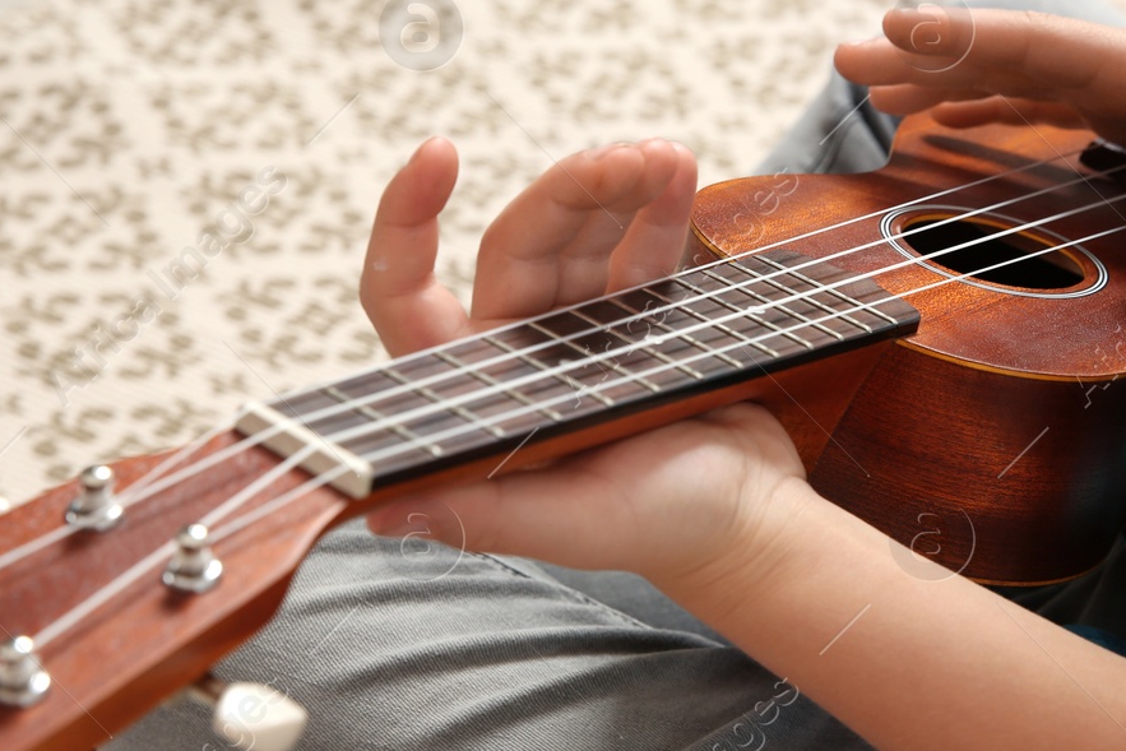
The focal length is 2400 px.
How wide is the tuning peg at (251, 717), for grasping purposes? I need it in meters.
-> 0.014 meters
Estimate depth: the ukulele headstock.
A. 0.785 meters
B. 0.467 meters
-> B
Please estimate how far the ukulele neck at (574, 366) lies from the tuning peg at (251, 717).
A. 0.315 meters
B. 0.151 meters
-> B
